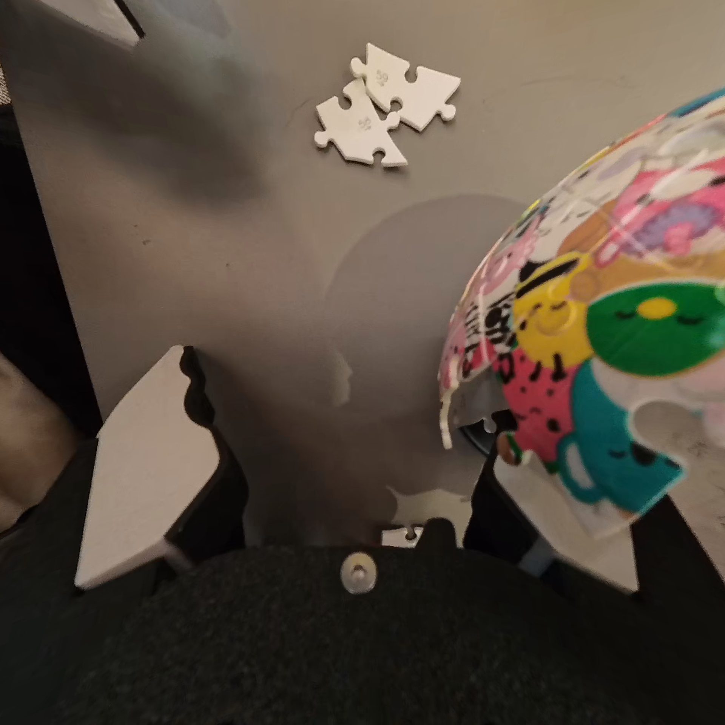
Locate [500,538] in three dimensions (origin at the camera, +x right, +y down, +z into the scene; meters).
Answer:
(0.031, 0.039, 0.068)

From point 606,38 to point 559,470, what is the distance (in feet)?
0.64

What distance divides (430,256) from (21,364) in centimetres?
23.4

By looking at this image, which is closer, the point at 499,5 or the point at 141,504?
the point at 141,504

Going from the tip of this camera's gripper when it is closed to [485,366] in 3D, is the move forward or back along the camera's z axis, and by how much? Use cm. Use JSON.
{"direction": "back", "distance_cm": 8.5}

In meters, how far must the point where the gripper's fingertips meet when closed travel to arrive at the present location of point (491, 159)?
0.10

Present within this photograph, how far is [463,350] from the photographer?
65 mm

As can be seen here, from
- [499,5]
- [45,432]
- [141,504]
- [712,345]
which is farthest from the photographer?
[45,432]

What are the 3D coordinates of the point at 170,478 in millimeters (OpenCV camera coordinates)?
(-42, 26, 67)

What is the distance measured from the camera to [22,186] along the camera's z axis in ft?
0.55

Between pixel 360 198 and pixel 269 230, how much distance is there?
4.2 centimetres

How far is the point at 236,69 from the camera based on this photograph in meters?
0.13

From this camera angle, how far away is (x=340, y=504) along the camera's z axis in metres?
0.14

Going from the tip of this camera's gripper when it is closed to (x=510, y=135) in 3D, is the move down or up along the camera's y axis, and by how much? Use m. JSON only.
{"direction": "up", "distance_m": 0.089}

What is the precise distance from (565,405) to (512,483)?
3.1 cm

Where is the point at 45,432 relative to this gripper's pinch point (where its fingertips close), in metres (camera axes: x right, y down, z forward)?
(-0.187, 0.052, 0.037)

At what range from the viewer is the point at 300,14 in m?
0.12

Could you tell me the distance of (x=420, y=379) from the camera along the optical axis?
0.452 ft

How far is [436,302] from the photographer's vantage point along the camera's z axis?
0.14m

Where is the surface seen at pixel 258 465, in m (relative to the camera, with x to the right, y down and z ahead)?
(-0.047, 0.046, 0.137)

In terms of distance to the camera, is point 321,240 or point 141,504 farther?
point 321,240

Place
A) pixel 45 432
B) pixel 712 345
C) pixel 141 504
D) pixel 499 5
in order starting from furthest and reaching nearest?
pixel 45 432
pixel 499 5
pixel 141 504
pixel 712 345

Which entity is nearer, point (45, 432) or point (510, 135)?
point (510, 135)

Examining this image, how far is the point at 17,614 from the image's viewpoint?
47mm

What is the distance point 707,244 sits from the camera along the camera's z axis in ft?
0.11

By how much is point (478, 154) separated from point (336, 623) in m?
0.17

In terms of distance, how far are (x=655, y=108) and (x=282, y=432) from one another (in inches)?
8.65
